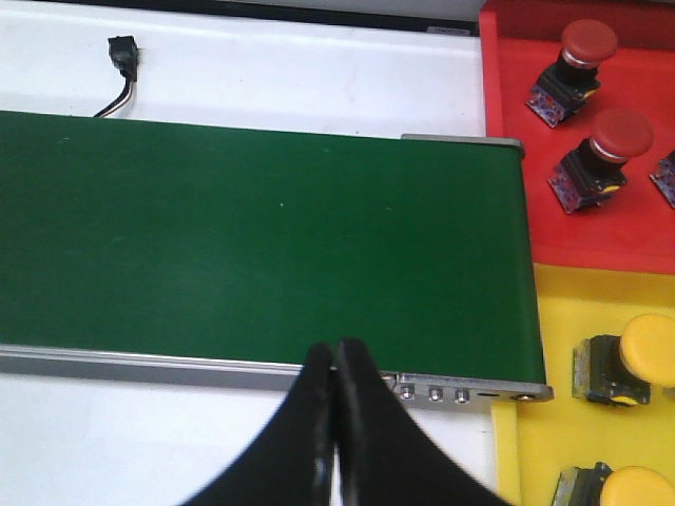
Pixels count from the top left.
- Would you agree or disagree with calling it a mistake to say the yellow button at column 648, row 339 is left of the gripper from the camera's view?
- Agree.
- Suppose the picture were reflected as in a mirror. Where would the gripper sit relative to the red button at column 589, row 39, left or right?
- Right.
- Pulling the red button at column 589, row 39 toward the side edge of the photo it's farthest from: left or right?
- Left.
